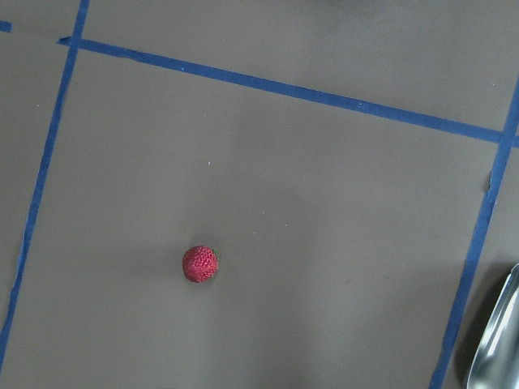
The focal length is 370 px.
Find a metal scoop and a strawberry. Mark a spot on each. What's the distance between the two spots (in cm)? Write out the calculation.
Metal scoop: at (495, 369), depth ≈ 29.8 cm
Strawberry: at (199, 261), depth ≈ 31.8 cm
Difference in the image plane ≈ 25.4 cm
Depth difference = 31.8 − 29.8 = 2.0 cm
Total distance = √(difference in the image plane² + depth difference²) = √(25.4² + 2.0²) = 25.5 cm
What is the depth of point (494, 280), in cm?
30.9
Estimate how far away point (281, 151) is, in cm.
33.2
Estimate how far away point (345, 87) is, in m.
0.33
